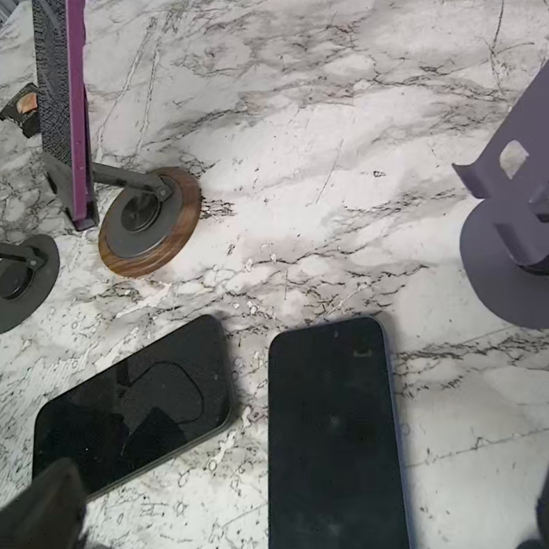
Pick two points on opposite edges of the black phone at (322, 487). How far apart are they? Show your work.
Real size ≈ 7.1 cm
Opposite edges: (269, 488), (404, 486)
Size in pixels = √((404 - 269)² + (488 - 486)²) = 135 px
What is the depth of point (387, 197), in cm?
32.0
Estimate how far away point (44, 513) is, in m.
0.083
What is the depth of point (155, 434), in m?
0.285
